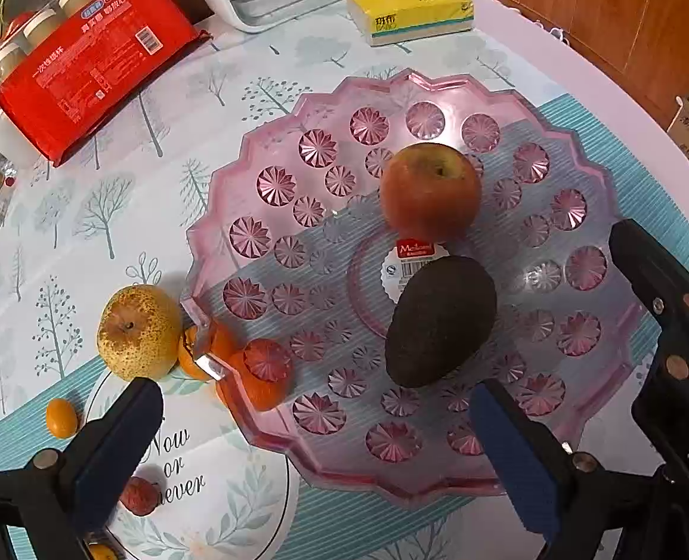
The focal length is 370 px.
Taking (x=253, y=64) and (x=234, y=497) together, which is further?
(x=253, y=64)

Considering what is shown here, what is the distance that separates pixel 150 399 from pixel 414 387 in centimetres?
15.5

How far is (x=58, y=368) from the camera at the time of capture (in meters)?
0.272

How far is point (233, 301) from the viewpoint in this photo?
0.704ft

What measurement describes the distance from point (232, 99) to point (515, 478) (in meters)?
0.422

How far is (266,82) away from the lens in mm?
369

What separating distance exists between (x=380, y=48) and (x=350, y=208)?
23.9 centimetres

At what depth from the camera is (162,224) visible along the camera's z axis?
31.3cm

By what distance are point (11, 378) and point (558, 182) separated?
1.824ft

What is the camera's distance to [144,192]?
33.5 cm

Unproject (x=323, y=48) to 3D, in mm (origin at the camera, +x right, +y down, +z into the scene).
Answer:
(-19, -281, 381)

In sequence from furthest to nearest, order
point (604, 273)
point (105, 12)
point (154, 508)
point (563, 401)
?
point (105, 12), point (154, 508), point (604, 273), point (563, 401)

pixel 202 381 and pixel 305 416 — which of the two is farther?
pixel 202 381

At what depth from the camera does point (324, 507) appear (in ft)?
0.677

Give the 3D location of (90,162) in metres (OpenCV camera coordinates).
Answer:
(-0.330, -0.156, 0.380)

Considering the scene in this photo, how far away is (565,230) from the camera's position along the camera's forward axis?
0.697 feet

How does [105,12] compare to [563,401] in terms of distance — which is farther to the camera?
[105,12]

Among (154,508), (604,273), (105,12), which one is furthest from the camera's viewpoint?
(105,12)

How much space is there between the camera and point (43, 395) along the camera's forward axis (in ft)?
0.863

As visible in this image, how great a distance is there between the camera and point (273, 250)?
246mm

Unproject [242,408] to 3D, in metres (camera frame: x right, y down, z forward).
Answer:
(-0.050, 0.064, 0.170)

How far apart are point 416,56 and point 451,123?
16.6 centimetres

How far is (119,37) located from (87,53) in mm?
49
